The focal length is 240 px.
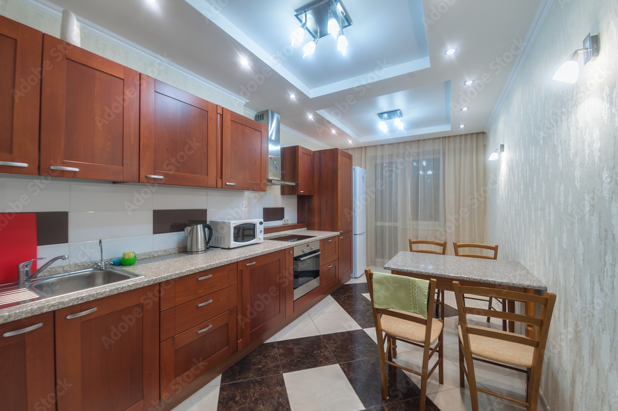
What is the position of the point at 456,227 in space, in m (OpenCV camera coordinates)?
(2.72, 0.40, 4.39)

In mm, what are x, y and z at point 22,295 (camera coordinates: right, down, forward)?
(-1452, 453, 1196)

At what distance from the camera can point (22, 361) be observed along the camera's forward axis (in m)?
1.04

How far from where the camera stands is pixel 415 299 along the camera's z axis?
151cm

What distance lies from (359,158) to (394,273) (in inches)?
144

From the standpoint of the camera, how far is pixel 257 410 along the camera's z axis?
1.60 meters

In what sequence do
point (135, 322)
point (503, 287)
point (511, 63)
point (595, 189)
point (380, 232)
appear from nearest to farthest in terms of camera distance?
point (595, 189), point (135, 322), point (503, 287), point (511, 63), point (380, 232)

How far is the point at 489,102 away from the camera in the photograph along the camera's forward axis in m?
2.92

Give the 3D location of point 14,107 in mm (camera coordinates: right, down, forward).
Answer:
(-1515, -506, 1195)

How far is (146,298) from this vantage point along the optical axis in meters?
1.43

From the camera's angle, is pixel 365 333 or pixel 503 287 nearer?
pixel 503 287

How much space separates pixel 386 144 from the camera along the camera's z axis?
5.01m

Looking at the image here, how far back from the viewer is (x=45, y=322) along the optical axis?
108 cm

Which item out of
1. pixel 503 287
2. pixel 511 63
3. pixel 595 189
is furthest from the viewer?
pixel 511 63

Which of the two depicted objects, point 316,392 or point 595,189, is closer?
point 595,189

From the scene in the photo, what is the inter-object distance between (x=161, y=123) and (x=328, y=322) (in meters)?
2.63

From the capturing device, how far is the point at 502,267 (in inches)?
78.4

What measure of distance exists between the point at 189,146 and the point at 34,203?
3.31 feet

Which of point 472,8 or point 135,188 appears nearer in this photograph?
point 472,8

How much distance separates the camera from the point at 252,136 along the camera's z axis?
261 centimetres

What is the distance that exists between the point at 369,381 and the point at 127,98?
275cm

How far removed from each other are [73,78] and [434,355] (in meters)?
3.43

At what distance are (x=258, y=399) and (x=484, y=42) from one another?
3.20 m
